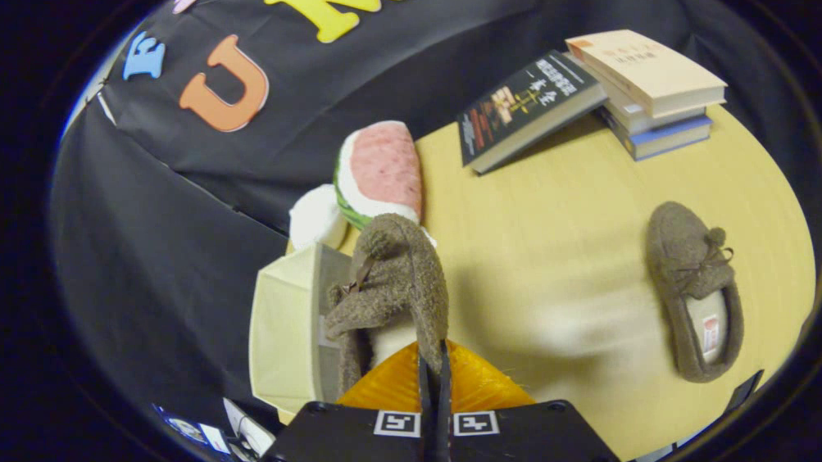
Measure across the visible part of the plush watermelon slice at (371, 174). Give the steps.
Physical size ≈ 15.2 cm
Opposite edges: (334, 179), (420, 169)
Apparent size = √((420 − 334)² + (179 − 169)²) = 87 px
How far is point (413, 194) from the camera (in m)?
0.423
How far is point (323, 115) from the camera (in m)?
0.615
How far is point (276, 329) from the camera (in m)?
0.353
